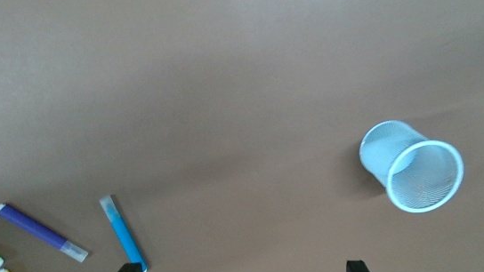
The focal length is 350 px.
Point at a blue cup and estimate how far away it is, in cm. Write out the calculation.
Pixel: (419, 170)
Opposite edges: (361, 145), (455, 191)
Apparent span = sqrt((455 - 361)**2 + (191 - 145)**2) = 105 px
Actual span ~ 12.7 cm
Distance = focal length * actual span / apparent span = 350 * 12.7 / 105 = 42.3 cm
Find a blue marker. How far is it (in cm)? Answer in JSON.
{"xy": [107, 203], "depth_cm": 47.0}
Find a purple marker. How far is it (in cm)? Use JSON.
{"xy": [4, 210], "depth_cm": 45.5}
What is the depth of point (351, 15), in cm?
41.6
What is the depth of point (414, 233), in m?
0.53
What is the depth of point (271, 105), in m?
0.45
